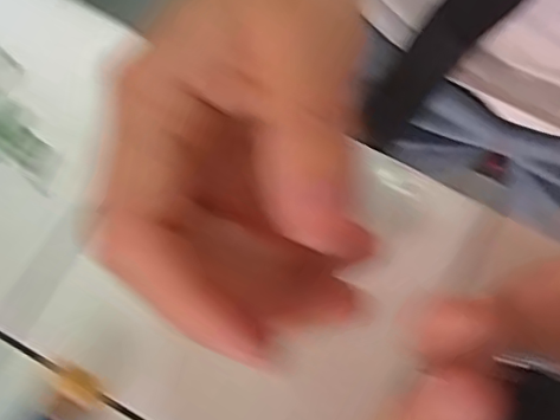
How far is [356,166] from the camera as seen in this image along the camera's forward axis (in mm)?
146

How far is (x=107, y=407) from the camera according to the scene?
204mm

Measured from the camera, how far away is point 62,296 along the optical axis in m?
0.221

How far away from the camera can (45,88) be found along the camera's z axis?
0.245 m

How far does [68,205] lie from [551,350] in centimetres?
15.4

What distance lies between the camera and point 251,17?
161 millimetres

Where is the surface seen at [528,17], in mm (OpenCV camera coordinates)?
(118, -92, 309)

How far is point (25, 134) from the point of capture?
23.9 centimetres

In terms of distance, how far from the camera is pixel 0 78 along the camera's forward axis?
24.8cm

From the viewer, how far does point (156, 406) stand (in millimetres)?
204

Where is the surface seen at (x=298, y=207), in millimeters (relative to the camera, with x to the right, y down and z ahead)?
(5, 0, 143)

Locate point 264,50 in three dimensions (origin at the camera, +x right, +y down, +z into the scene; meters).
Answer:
(-0.003, -0.037, 0.158)

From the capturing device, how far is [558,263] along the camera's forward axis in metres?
0.175
